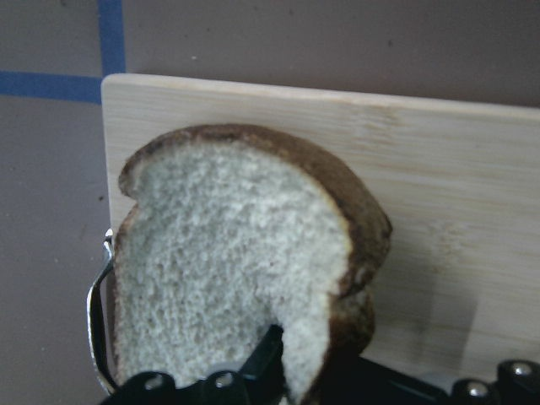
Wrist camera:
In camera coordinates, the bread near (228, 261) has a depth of 0.13 m.
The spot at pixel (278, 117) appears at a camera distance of 0.13 m.
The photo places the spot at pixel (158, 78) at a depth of 0.14 m.
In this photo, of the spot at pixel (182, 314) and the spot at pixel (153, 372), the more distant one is the spot at pixel (182, 314).
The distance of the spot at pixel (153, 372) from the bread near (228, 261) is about 0.04 m.
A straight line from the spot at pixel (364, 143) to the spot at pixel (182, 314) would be 0.09 m long.
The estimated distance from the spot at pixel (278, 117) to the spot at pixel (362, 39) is 0.04 m.
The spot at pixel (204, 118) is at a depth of 0.13 m.
